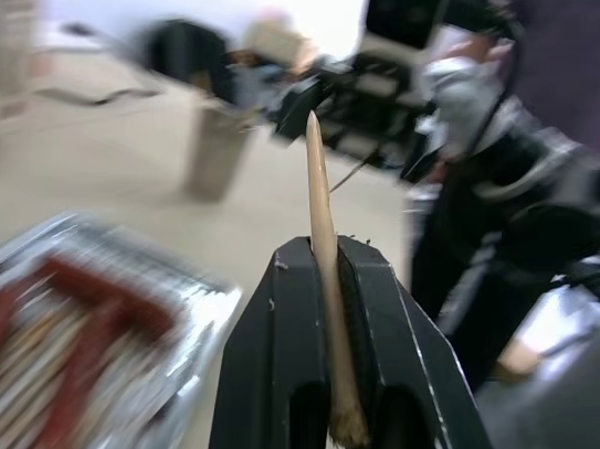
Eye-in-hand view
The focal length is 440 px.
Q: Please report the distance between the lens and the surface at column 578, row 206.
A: about 35.1 cm
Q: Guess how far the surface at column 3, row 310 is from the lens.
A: about 21.4 cm
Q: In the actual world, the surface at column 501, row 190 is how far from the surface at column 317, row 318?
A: about 35.3 cm
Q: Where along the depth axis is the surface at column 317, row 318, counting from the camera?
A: about 6.6 cm
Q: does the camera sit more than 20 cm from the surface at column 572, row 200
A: yes
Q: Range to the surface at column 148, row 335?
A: about 24.4 cm
